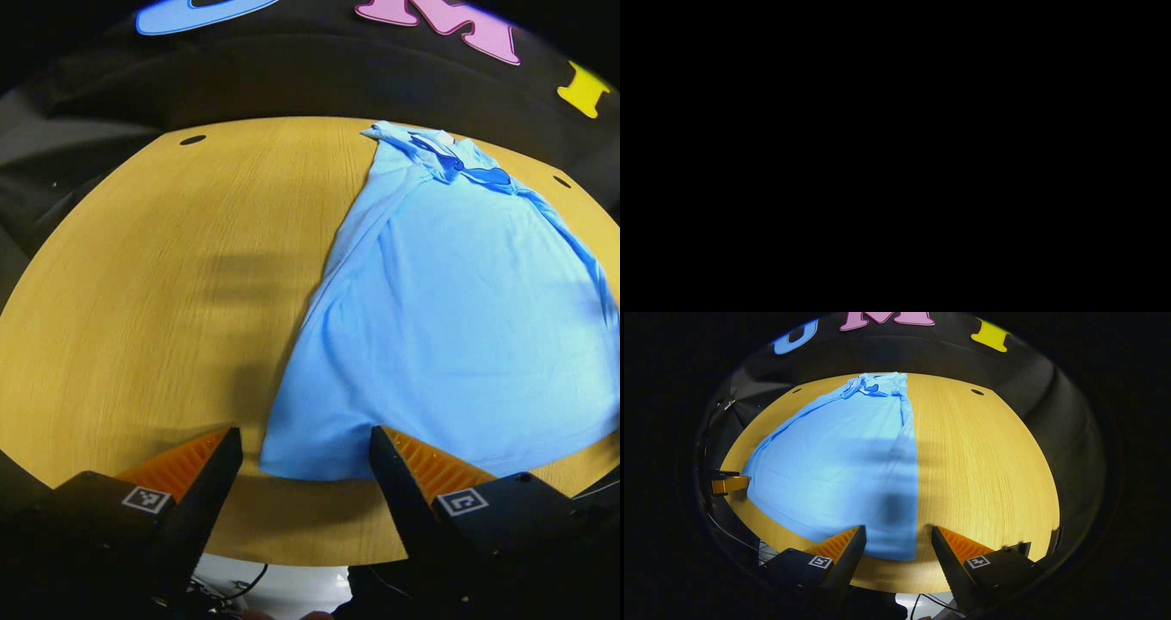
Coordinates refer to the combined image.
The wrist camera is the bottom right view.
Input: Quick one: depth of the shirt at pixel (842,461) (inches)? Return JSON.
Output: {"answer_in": 7.2}
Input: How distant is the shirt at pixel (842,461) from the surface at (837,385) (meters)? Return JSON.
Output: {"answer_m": 0.432}
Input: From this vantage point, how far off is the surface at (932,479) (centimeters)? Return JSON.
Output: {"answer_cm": 16.8}
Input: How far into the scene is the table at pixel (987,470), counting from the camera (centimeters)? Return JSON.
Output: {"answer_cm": 17.7}
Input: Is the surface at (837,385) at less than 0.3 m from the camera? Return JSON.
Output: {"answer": false}
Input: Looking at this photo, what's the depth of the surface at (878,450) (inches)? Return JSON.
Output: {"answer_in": 7.6}
